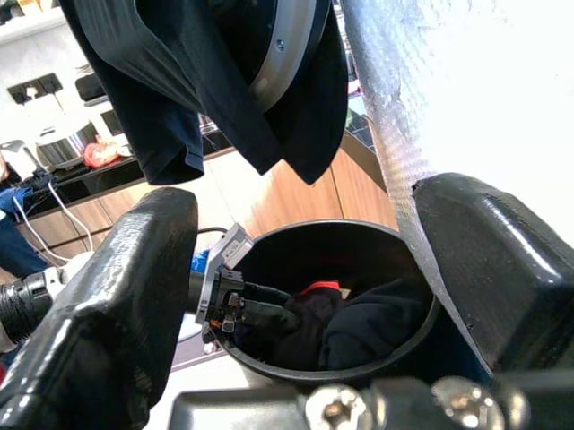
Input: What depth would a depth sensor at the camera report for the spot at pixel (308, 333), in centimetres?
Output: 39.4 cm
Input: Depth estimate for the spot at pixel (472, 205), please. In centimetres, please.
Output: 7.3 cm
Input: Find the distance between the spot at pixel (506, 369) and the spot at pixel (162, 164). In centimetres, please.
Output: 58.7 cm
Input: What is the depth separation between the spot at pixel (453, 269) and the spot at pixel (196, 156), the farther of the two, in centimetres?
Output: 55.8 cm
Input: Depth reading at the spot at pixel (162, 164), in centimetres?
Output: 59.1 cm
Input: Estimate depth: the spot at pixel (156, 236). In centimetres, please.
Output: 6.8 cm
